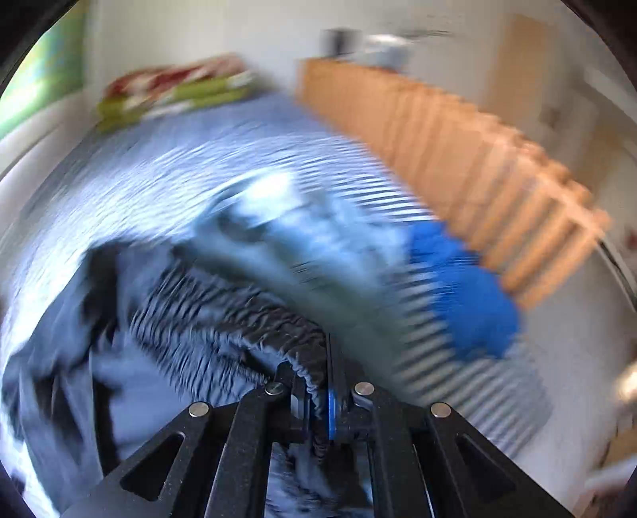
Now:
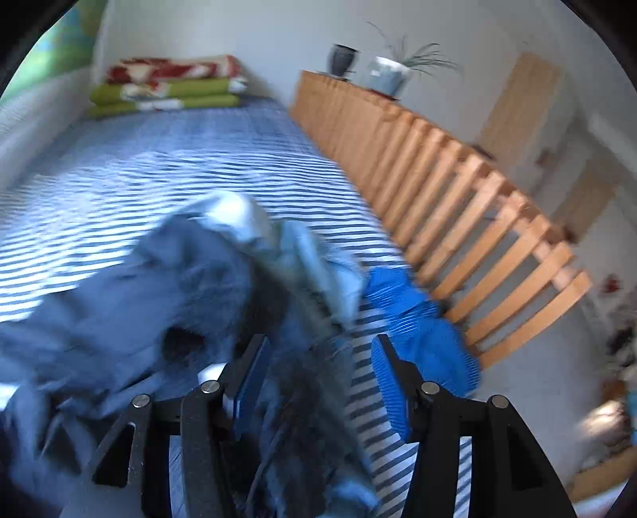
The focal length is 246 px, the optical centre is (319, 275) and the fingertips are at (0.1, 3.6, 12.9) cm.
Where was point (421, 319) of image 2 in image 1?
[462, 267]
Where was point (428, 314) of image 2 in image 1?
[468, 262]
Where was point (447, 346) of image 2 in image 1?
[490, 290]
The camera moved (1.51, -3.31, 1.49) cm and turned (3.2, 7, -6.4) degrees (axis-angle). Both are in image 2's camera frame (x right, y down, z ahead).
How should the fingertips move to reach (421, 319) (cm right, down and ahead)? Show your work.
In image 1: (462, 267)
Lens distortion: too large to triangulate
Depth by eye ≈ 32.5 cm
Right of the camera ≈ 14.6 cm
Down from the camera ≈ 6.3 cm
From the fingertips = (right, down, depth) − fingertips = (14.6, 6.3, 32.5) − (0.1, 3.6, 12.9) = (14.5, 2.7, 19.6) cm
Between the fingers? no
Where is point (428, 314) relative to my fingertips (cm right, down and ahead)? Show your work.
In image 1: (468, 262)
Lens distortion: too large to triangulate
Depth by eye ≈ 33.4 cm
Right of the camera ≈ 16.2 cm
Down from the camera ≈ 5.8 cm
From the fingertips = (right, down, depth) − fingertips = (16.2, 5.8, 33.4) − (0.1, 3.6, 12.9) = (16.1, 2.2, 20.5) cm
Between the fingers? no
